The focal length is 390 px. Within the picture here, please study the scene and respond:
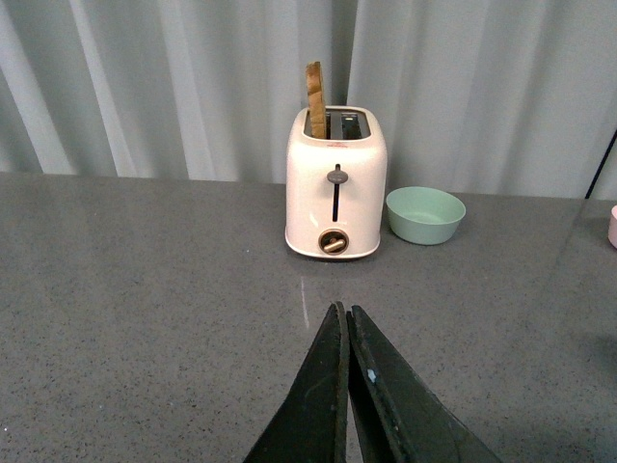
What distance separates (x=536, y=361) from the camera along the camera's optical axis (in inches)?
15.66

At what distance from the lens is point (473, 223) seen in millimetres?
645

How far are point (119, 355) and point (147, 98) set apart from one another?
19.31 inches

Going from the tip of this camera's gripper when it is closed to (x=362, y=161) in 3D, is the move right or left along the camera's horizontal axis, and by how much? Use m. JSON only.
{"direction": "right", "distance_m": 0.056}

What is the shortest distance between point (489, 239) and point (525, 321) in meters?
0.181

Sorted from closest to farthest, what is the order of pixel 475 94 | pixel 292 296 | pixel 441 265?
pixel 292 296
pixel 441 265
pixel 475 94

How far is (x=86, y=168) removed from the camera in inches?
31.05

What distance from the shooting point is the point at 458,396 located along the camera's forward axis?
1.182ft

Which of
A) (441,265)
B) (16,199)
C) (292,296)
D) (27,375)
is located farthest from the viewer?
(16,199)

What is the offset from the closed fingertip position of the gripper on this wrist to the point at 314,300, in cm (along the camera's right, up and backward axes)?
(-0.1, -5.7, -37.2)

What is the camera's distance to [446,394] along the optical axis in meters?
0.362

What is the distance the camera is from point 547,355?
40.4 centimetres

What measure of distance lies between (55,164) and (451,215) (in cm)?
76.3

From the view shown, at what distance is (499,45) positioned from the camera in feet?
1.977

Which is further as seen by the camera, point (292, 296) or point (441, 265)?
point (441, 265)

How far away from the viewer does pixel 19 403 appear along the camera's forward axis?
348 mm

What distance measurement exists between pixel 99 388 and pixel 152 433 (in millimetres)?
79

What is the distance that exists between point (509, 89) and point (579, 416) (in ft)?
1.677

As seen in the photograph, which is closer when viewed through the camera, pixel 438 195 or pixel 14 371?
pixel 14 371

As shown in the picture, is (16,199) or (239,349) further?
(16,199)

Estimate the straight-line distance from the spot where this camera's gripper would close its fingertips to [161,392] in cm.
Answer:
32.1

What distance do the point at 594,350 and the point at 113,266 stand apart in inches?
23.39

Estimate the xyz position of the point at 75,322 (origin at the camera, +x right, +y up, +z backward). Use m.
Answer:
(-0.266, -0.098, -0.435)

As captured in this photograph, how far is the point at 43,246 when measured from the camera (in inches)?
22.37

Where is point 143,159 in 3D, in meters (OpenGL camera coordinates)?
(-0.324, 0.152, -0.752)

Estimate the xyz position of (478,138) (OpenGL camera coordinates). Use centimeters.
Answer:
(30.8, 17.8, -69.1)

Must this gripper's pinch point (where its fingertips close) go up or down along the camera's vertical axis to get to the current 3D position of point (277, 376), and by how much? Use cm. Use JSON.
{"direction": "down", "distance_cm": 11.6}
